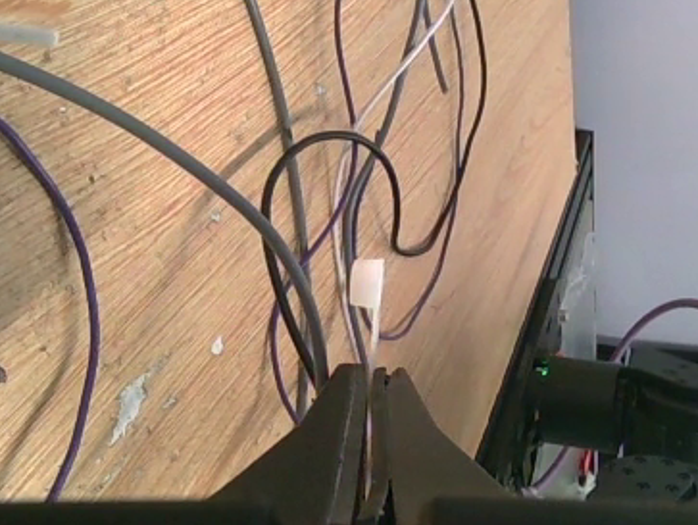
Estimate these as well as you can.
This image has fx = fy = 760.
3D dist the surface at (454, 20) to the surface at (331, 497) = 32 cm
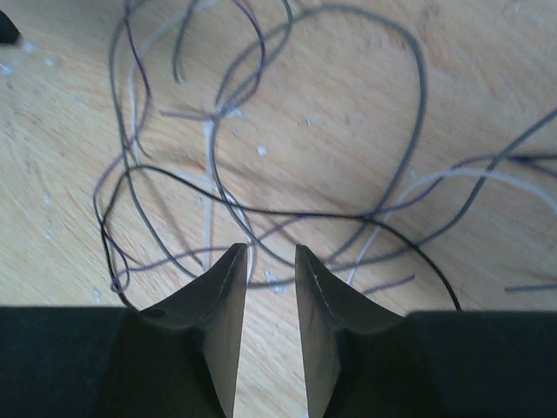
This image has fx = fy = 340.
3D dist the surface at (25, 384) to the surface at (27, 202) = 30 cm
